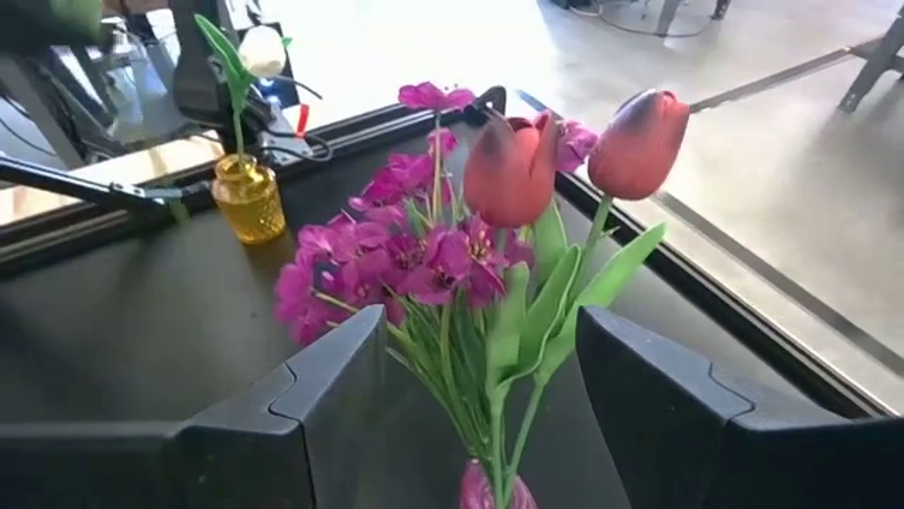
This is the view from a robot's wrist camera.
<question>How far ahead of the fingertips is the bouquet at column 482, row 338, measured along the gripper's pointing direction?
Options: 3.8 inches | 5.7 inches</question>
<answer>3.8 inches</answer>
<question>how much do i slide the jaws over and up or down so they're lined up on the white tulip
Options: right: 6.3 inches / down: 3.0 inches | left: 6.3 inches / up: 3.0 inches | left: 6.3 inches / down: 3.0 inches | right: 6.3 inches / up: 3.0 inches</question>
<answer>left: 6.3 inches / up: 3.0 inches</answer>
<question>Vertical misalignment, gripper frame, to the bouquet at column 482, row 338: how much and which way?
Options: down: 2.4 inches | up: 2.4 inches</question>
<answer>down: 2.4 inches</answer>
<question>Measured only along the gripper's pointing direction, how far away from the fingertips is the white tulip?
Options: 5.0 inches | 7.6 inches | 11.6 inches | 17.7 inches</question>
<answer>11.6 inches</answer>
